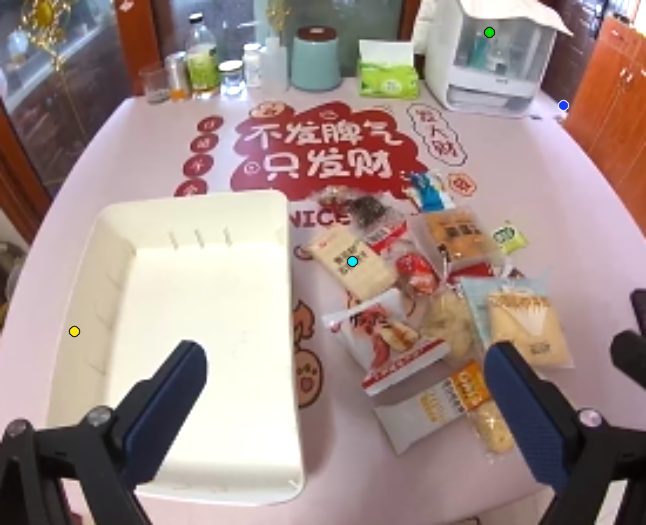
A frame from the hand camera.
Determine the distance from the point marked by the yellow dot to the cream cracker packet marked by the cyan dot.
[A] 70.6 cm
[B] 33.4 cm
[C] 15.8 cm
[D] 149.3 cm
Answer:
[B] 33.4 cm
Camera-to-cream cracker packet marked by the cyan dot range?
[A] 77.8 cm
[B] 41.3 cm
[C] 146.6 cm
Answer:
[B] 41.3 cm
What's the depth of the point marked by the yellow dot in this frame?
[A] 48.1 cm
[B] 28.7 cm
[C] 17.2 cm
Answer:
[B] 28.7 cm
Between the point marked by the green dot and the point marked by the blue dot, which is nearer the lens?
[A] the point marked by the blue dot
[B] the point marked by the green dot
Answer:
[B] the point marked by the green dot
